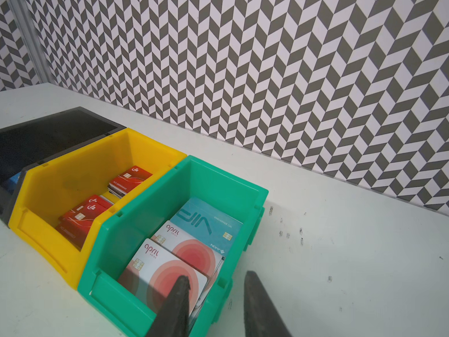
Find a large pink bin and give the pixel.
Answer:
I can't see the large pink bin here.
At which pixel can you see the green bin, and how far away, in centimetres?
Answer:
[231, 187], 26 cm
